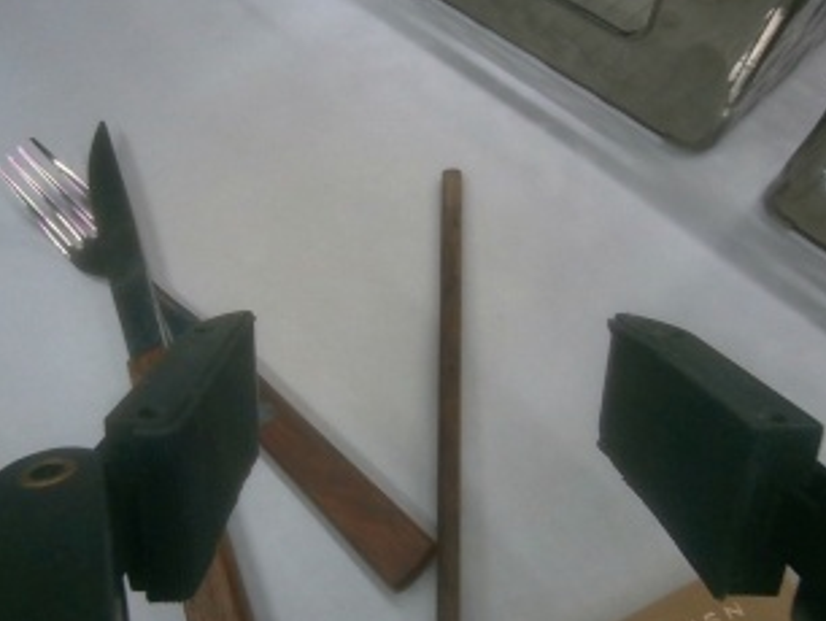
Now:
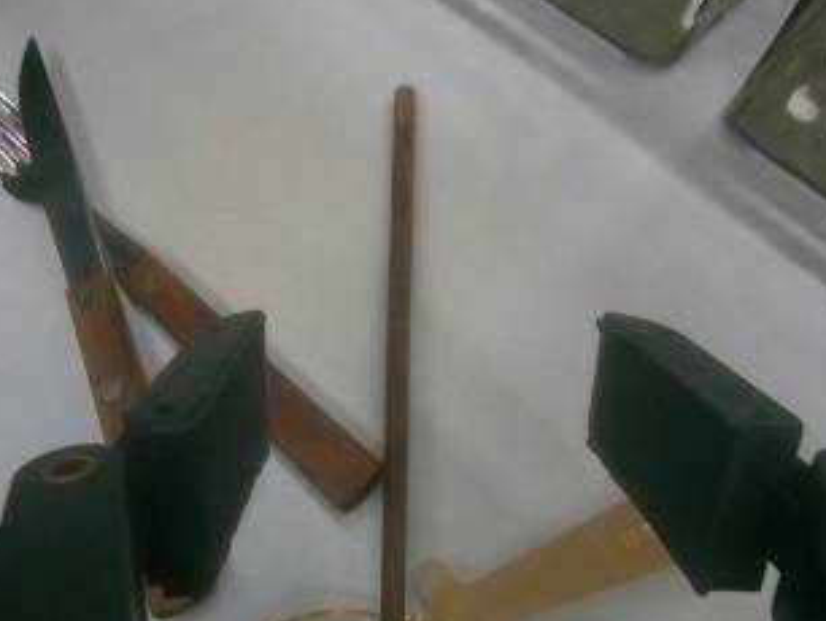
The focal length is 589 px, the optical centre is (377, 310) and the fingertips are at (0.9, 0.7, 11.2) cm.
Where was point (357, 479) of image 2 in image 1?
[410, 557]
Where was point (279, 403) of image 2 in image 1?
[332, 478]
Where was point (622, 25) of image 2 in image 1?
[658, 113]
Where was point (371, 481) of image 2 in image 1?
[424, 560]
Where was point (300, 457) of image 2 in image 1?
[355, 535]
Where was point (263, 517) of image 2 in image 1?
[312, 592]
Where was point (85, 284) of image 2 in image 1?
[145, 356]
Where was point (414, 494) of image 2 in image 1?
[467, 575]
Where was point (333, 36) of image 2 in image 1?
[383, 120]
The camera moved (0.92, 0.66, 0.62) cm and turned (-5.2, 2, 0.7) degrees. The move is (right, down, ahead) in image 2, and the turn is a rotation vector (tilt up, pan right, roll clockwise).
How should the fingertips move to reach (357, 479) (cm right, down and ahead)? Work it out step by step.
Same point in image 1: (410, 557)
Lens distortion: small
Corrected for the turn = (410, 557) rotated by (5.2, -2, -0.7) degrees = (391, 496)
Shift in x = 391 − 357 = 34 px
Pixels from centre = 391 − 377 = 14 px
Depth = (focal length × move right − pixels from centre × move ahead) / shift = (589 × 0.92 − 14 × 0.62) / 34 = (541.88 − 8.68) / 34 = 533.2 / 34 = 15.7 cm
Right of the camera = (x − centre x) × depth / focal length = (357 − 377) × 15.7 / 589 = -0.5 cm
Down from the camera = (y − centre y) × depth / focal length = (479 − 310) × 15.7 / 589 = 4.5 cm
Offset = (right, down, depth) − fingertips = (-0.5, 4.5, 15.7) − (0.9, 0.7, 11.2) = (-1.4, 3.8, 4.5) cm
Between the fingers? no
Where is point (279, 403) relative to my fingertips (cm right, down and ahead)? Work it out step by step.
Same point in image 1: (332, 478)
Lens distortion: small
Corrected for the turn = (332, 478) rotated by (5.2, -2, -0.7) degrees = (314, 423)
Shift in x = 314 − 279 = 35 px
Pixels from centre = 314 − 377 = -63 px
Depth = (focal length × move right − pixels from centre × move ahead) / shift = (589 × 0.92 − (-63) × 0.62) / 35 = (541.88 − (-39.06)) / 35 = 580.94 / 35 = 16.6 cm
Right of the camera = (x − centre x) × depth / focal length = (279 − 377) × 16.6 / 589 = -2.8 cm
Down from the camera = (y − centre y) × depth / focal length = (403 − 310) × 16.6 / 589 = 2.6 cm
Offset = (right, down, depth) − fingertips = (-2.8, 2.6, 16.6) − (0.9, 0.7, 11.2) = (-3.7, 1.9, 5.4) cm
Between the fingers? no
